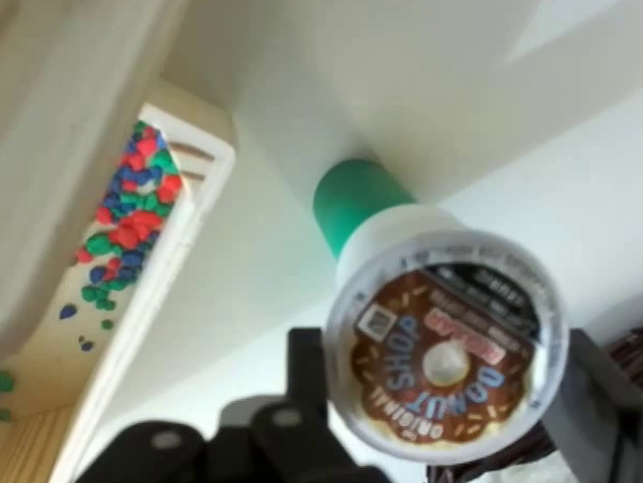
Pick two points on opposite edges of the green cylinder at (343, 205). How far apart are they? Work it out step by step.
Real span ≈ 2.6 cm
Edges: (317, 223), (389, 174)
Span in pixels = √((389 − 317)² + (223 − 174)²) = 87 px
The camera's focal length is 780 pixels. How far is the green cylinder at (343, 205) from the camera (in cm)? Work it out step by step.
Distance = focal length × real span ÷ span in pixels = 780 × 2.6 ÷ 87 = 23.3 cm
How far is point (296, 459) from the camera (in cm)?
11.2
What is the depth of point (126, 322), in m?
0.22
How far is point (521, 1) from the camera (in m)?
0.24
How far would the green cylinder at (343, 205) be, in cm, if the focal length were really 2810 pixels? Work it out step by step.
Distance = focal length × real span ÷ span in pixels = 2810 × 2.6 ÷ 87 = 84.0 cm
